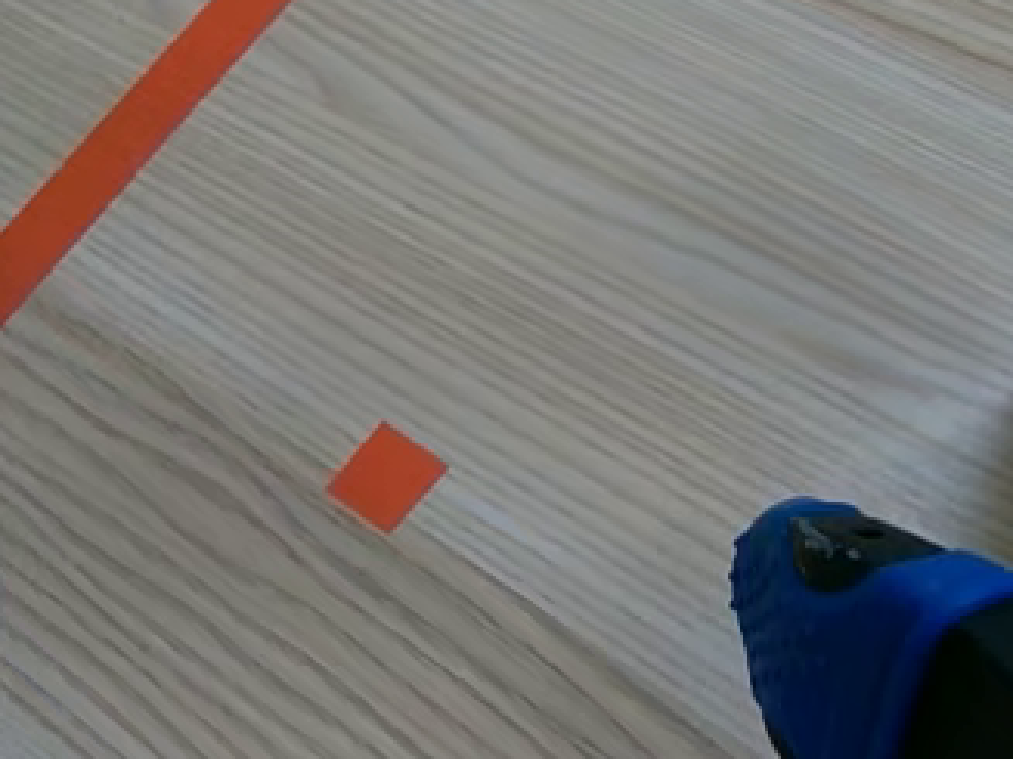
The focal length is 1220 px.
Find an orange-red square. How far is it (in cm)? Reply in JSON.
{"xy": [385, 478], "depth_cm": 26.5}
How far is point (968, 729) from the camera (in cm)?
9.2
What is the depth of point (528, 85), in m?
0.30
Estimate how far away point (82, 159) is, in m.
0.31
